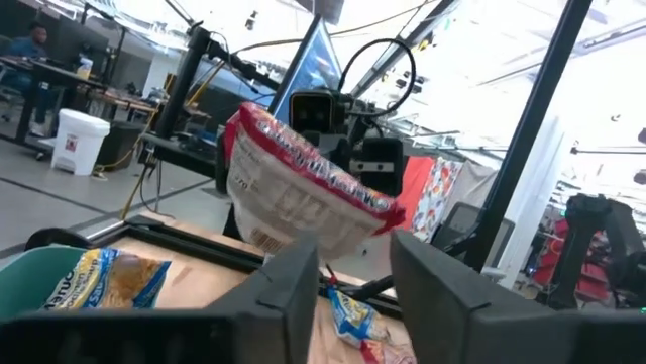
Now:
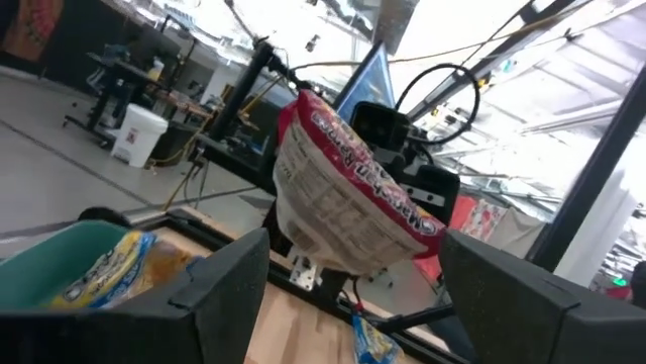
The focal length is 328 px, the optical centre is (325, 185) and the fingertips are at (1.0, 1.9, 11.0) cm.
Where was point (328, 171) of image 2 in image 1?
[283, 173]
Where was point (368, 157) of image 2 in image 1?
[317, 152]
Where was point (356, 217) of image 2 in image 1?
[317, 210]
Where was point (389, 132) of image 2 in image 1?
[327, 117]
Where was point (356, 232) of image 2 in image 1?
[320, 223]
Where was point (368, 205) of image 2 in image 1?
[326, 196]
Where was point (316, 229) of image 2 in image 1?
[282, 230]
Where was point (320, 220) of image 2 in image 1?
[285, 221]
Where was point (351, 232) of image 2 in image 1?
[315, 224]
